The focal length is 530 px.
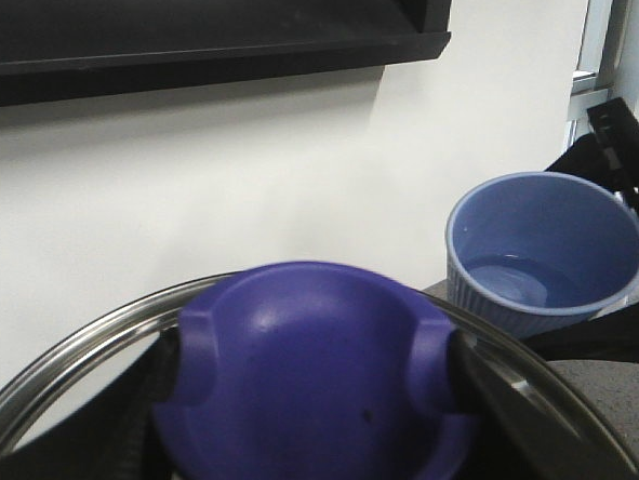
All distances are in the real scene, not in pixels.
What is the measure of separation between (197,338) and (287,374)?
21mm

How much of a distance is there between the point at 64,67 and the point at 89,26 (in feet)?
0.102

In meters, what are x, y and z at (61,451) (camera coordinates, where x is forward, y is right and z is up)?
(0.076, -0.036, -0.029)

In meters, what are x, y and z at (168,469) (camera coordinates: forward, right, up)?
(0.095, -0.026, -0.040)

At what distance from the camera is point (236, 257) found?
1.570ft

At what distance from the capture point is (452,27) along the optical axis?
536 mm

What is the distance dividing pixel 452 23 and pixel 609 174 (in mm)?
318

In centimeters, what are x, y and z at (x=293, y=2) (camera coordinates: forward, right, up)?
(37.6, -1.9, 17.0)

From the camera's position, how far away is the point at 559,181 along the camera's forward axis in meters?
0.268

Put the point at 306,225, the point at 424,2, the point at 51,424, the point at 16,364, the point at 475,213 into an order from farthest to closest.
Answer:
1. the point at 306,225
2. the point at 424,2
3. the point at 16,364
4. the point at 475,213
5. the point at 51,424

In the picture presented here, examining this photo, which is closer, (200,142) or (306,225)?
(200,142)

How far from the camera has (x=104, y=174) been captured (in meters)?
0.378

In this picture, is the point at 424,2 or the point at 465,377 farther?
the point at 424,2

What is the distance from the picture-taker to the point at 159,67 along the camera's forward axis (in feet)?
1.007

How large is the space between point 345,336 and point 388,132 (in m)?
0.435

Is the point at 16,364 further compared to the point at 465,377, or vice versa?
the point at 16,364

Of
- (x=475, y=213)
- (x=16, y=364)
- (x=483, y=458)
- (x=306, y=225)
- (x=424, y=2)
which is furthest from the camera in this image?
(x=306, y=225)

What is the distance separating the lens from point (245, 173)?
17.71 inches

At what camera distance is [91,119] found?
0.358 meters

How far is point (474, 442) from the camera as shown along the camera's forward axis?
0.097 m

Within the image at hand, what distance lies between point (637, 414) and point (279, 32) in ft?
1.492

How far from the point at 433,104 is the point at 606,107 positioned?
28.5 centimetres

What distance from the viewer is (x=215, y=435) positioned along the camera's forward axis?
0.105 metres
